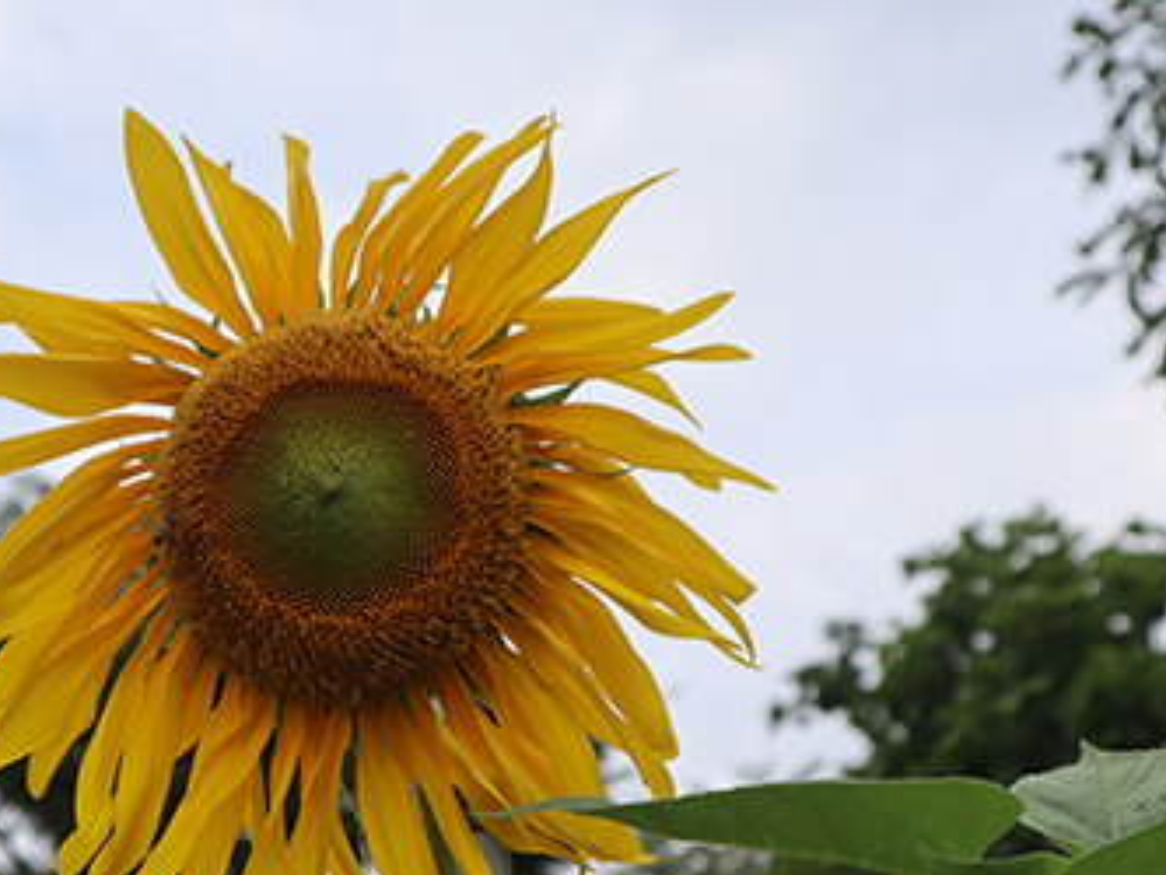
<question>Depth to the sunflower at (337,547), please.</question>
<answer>Roughly 26.2 inches</answer>
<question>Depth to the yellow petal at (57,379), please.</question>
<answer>Roughly 25.2 inches</answer>
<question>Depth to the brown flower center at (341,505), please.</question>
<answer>Roughly 26.2 inches</answer>
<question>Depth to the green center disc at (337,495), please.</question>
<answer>Roughly 26.3 inches</answer>
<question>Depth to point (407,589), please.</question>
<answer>Roughly 25.9 inches</answer>
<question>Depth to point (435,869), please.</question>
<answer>Roughly 24.3 inches</answer>
